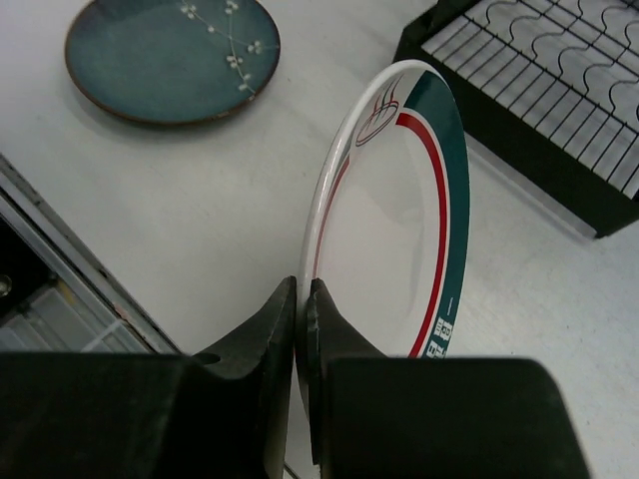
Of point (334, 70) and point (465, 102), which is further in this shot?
point (334, 70)

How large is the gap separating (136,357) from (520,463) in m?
0.032

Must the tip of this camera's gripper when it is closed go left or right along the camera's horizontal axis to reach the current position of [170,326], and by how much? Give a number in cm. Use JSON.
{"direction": "left", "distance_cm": 11.6}

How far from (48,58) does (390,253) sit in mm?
428

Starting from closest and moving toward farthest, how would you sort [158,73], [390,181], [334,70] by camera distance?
[390,181] < [158,73] < [334,70]

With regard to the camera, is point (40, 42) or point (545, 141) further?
point (40, 42)

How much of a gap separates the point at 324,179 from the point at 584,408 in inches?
12.94

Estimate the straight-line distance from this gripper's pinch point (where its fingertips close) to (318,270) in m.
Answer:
0.019

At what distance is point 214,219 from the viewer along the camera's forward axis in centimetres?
35.8

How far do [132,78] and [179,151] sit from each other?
0.097m

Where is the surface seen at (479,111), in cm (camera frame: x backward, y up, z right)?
(-37.0, 12.8, 15.2)

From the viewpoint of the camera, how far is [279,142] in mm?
397

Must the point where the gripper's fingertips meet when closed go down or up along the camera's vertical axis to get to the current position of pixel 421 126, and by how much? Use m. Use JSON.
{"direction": "up", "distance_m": 0.082}

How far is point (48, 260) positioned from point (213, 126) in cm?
19.4

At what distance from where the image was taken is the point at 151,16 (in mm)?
428

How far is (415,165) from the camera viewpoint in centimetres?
22.7

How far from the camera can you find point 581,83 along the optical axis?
46.1 cm

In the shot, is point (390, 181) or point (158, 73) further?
point (158, 73)

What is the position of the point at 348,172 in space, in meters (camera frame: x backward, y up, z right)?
(-0.181, 0.034, 0.013)

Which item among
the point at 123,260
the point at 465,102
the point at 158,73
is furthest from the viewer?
the point at 158,73

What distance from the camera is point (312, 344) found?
0.283ft

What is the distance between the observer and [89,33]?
0.397 m

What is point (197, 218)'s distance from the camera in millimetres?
357

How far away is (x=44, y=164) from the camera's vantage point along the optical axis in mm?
362

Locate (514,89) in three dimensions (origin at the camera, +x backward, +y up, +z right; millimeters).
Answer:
(-452, 182, 227)

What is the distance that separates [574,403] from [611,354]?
0.204 feet

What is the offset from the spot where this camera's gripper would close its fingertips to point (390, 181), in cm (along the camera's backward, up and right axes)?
(-6.5, 5.2, 4.5)
